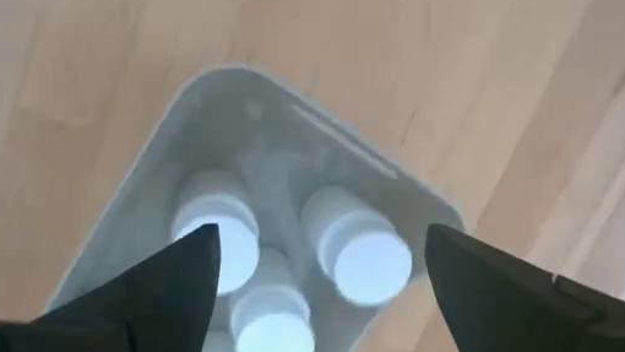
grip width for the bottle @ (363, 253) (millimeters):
37
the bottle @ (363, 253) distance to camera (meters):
0.169
